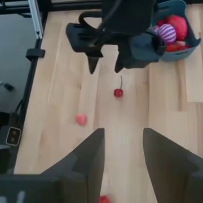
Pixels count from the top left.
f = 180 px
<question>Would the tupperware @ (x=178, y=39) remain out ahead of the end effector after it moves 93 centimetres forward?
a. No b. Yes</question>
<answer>a. No</answer>
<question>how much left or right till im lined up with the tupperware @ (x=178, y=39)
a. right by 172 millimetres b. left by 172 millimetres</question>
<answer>a. right by 172 millimetres</answer>
